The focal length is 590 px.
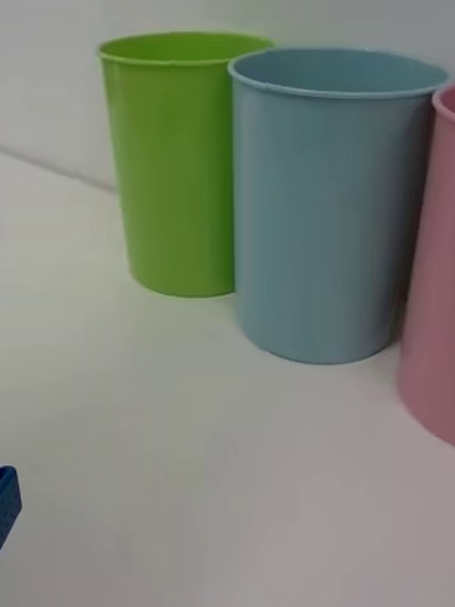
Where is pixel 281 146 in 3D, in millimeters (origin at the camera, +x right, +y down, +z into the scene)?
(37, -107, 401)

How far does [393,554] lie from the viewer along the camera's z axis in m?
0.338

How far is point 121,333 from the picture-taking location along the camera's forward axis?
0.532 metres

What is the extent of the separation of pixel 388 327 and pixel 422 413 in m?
0.088

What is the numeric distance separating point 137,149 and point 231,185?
0.287 feet

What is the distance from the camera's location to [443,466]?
393 mm

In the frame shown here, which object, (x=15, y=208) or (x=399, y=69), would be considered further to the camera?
(x=15, y=208)

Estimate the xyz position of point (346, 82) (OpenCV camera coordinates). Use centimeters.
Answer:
(10.2, -18.9, 50.1)

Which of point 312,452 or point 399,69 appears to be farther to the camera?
point 399,69

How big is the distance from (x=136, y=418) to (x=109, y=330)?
12.2 centimetres

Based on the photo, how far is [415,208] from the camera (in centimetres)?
42.8

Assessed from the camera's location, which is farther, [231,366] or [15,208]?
[15,208]

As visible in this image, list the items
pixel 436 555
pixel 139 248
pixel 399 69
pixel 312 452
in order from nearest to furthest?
pixel 436 555 < pixel 312 452 < pixel 399 69 < pixel 139 248

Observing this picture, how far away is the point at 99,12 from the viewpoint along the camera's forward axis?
2.246 ft

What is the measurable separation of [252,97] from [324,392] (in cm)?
22.6

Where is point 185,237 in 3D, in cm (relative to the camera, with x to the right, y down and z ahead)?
(-3.8, -6.0, 54.3)

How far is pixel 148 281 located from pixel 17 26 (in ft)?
1.480

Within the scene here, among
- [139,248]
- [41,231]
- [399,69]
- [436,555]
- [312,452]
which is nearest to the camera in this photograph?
[436,555]

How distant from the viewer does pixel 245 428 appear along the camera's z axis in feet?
1.406

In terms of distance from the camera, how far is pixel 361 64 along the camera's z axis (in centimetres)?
49.2

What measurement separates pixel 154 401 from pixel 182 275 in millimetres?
155

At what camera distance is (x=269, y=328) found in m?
0.500

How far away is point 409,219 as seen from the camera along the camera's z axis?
0.431 metres
